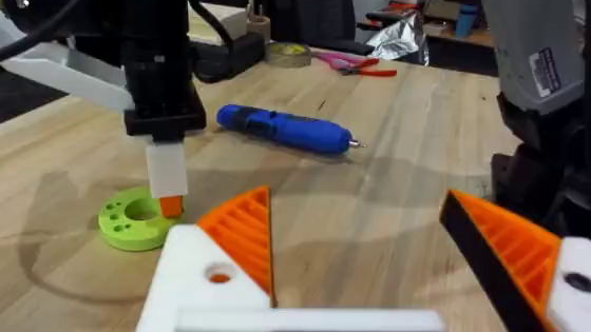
the screwdriver seen at [286, 129] broader than 2 centimetres
Reply YES or NO.
YES
Estimate the actual length of the screwdriver seen at [286, 129]. No need to be exact.
approx. 22 centimetres
Can you measure the screwdriver seen at [286, 129] to the green disc seen at [135, 218]? No need to be exact.
approx. 24 centimetres
